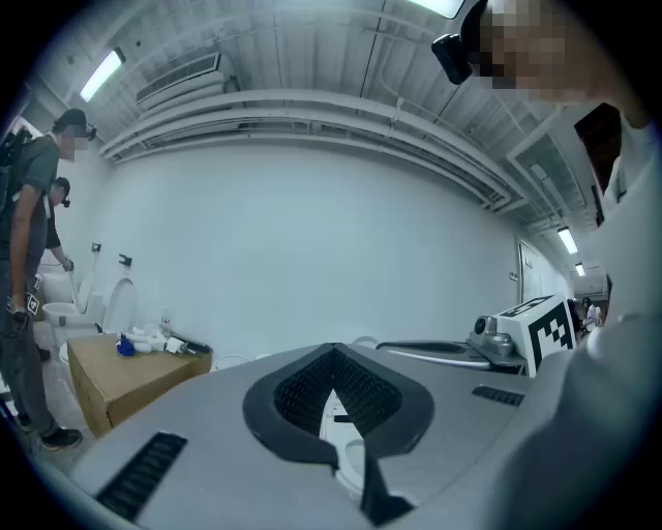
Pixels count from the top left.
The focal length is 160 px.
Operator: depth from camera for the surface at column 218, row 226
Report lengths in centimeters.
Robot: The surface at column 218, row 226 sits about 107.6 centimeters away.
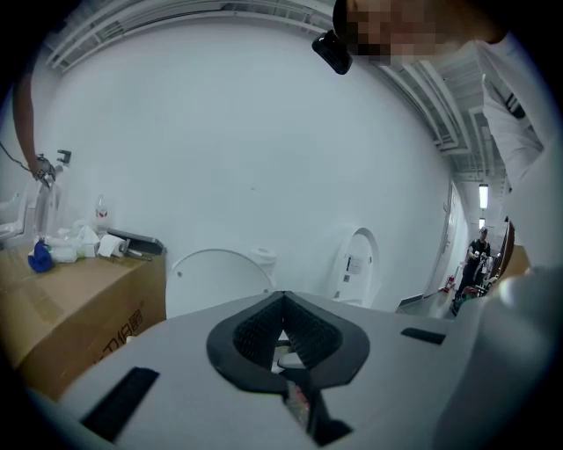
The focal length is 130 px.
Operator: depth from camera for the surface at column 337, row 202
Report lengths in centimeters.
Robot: The surface at column 337, row 202 sits about 75.0 centimeters away.
